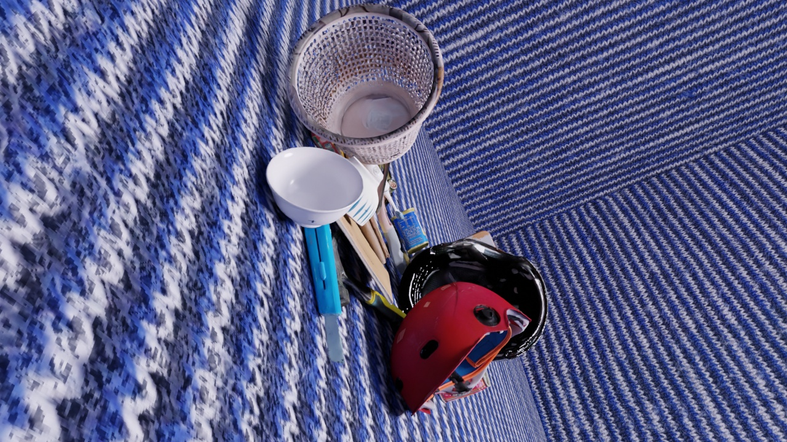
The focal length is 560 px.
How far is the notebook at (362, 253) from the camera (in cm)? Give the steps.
Endpoints: (341, 217), (393, 299)
True size ≈ 14.8 cm
Size in pixels = √((393 - 341)² + (299 - 217)²) = 97 px
Depth = focal length × true size / size in pixels = 560 × 14.8 / 97 = 85.4 cm
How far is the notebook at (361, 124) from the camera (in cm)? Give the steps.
Endpoints: (363, 85), (380, 202)
True size ≈ 22.6 cm
Size in pixels = √((380 - 363)² + (202 - 85)²) = 118 px
Depth = focal length × true size / size in pixels = 560 × 22.6 / 118 = 107.3 cm
